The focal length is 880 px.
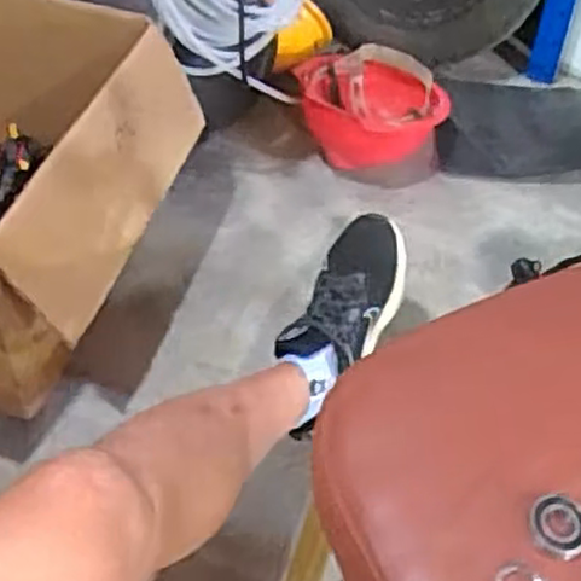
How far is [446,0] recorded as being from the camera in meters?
1.439

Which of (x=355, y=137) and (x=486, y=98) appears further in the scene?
(x=486, y=98)

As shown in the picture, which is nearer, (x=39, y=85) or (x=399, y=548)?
(x=399, y=548)

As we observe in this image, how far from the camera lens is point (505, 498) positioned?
512mm

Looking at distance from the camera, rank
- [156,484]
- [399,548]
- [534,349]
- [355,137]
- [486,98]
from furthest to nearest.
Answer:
1. [486,98]
2. [355,137]
3. [156,484]
4. [534,349]
5. [399,548]

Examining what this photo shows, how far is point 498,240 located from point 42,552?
2.811 ft

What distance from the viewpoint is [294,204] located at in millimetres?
1264

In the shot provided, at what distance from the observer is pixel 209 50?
1082mm

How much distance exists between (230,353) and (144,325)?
0.362 feet

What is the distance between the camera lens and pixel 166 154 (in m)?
1.030

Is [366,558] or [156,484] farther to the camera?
[156,484]

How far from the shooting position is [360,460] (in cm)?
53.2

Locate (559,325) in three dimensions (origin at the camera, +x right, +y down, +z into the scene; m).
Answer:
(0.186, 0.025, 0.598)

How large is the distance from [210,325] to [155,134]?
258 mm

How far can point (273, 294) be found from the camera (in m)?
1.148

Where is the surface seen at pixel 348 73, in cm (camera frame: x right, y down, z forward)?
(8.9, -33.8, 133.4)

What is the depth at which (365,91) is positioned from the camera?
1.347 m

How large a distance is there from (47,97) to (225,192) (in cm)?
27.9

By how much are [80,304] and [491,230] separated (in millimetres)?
649

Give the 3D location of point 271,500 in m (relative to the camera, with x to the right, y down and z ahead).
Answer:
(-0.018, 0.227, 1.008)

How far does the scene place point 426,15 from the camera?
1463 mm

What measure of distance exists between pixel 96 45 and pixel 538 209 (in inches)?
27.23

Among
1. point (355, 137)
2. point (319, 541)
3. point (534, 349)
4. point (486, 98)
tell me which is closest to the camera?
point (534, 349)
